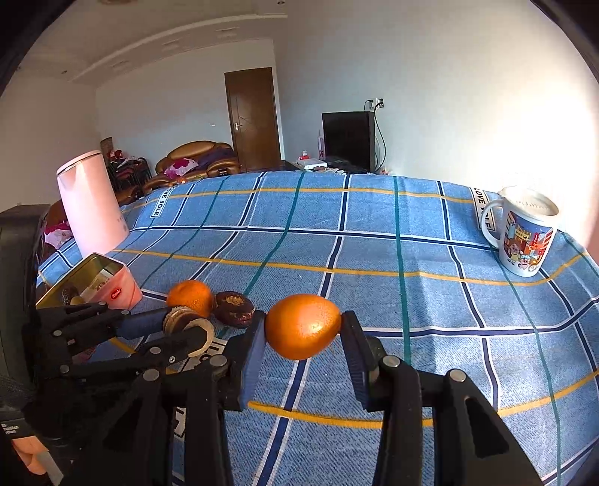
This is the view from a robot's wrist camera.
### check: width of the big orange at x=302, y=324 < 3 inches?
yep

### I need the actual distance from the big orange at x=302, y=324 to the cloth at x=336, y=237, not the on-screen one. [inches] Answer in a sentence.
The real-world distance between the big orange at x=302, y=324 and the cloth at x=336, y=237 is approximately 8.4 inches.

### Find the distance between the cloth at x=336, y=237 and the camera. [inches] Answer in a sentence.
The cloth at x=336, y=237 sits 11.9 inches from the camera.

